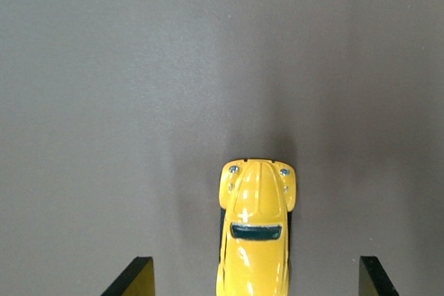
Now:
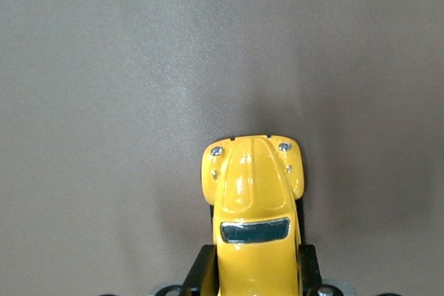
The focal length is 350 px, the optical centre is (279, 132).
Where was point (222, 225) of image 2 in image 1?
moved
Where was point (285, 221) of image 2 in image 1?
moved
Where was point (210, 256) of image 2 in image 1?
on the gripper
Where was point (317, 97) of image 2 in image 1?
out of view
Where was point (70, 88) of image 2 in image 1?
out of view
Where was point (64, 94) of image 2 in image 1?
out of view
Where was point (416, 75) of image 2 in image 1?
out of view
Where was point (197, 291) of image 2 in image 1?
on the gripper
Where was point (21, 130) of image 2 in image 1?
out of view
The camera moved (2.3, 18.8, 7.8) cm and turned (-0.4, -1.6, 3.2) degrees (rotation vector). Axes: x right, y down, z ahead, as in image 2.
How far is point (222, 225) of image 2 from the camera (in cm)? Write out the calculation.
Match in image 1: it moved, so can't triangulate
Depth ≈ 14.0 cm
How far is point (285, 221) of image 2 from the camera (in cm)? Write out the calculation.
Match in image 1: it moved, so can't triangulate
Depth ≈ 14.0 cm
